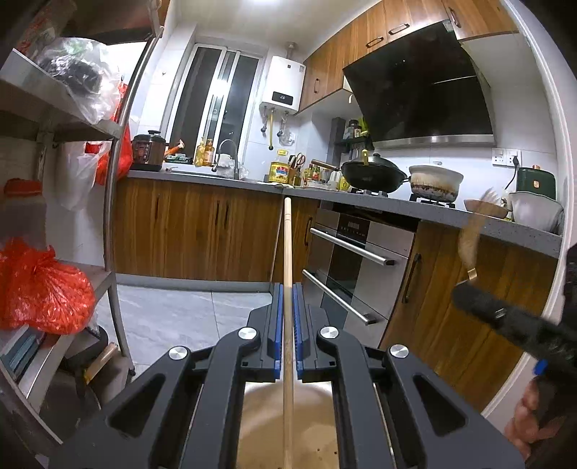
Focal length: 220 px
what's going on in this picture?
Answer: a gripper is holding a thin wooden stick upright in a kitchen with wood cabinets, a long counter and a metal rack on the left.
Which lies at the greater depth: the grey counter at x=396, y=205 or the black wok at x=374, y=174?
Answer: The black wok
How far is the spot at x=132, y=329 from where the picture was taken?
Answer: 86.6 cm
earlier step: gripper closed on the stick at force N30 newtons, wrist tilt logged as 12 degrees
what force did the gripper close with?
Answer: N30 newtons
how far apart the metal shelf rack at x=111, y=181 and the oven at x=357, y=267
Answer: 86.5 cm
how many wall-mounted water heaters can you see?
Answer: there's one, up by the window.
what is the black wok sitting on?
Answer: it's on the stove on the counter.
